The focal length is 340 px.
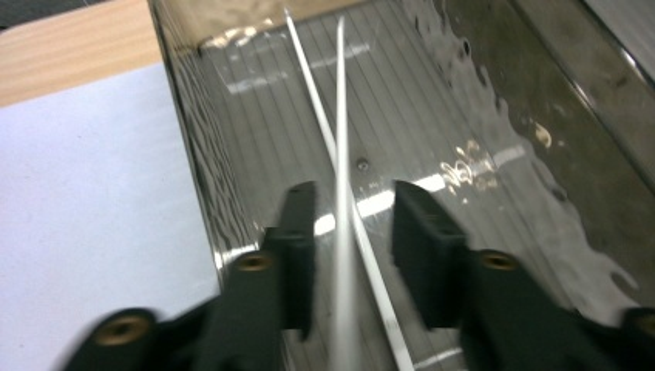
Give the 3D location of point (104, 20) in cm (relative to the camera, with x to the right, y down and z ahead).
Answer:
(-17.0, -12.6, 25.3)

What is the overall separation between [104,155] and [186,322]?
19.3cm

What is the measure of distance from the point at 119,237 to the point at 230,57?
0.443ft

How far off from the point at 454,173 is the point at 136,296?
0.194 m

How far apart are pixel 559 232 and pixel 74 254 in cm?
26.6

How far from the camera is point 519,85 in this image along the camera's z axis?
16.0 cm

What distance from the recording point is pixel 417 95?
21.8cm

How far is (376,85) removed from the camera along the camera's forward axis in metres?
0.221

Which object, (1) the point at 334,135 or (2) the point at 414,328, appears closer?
(2) the point at 414,328

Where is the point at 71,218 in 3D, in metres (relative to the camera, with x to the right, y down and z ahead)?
(-0.151, 0.019, 0.197)

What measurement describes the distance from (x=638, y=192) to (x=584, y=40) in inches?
2.83

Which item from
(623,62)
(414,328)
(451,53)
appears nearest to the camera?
(623,62)

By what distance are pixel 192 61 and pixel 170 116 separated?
42 millimetres

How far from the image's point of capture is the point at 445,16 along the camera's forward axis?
19.5cm

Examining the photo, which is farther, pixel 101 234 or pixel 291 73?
pixel 291 73

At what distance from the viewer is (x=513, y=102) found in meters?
0.167

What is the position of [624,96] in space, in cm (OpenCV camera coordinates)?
(12.7, -3.8, 14.2)

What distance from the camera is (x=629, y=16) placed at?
237mm

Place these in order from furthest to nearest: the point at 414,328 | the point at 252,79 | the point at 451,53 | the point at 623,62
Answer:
the point at 252,79 → the point at 451,53 → the point at 414,328 → the point at 623,62

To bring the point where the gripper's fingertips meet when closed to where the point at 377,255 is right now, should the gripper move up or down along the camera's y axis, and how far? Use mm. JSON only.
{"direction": "down", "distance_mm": 31}

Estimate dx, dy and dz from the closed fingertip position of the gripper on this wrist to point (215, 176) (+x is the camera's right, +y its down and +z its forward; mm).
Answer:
(-59, -11, 34)

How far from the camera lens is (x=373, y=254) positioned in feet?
0.606

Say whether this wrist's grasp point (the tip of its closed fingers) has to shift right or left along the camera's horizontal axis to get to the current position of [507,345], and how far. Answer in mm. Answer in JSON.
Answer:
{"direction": "right", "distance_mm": 16}

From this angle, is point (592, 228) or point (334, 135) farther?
point (334, 135)

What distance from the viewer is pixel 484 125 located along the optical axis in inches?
7.76

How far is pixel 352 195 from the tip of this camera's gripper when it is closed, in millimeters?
81

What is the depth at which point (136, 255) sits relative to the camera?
0.621ft
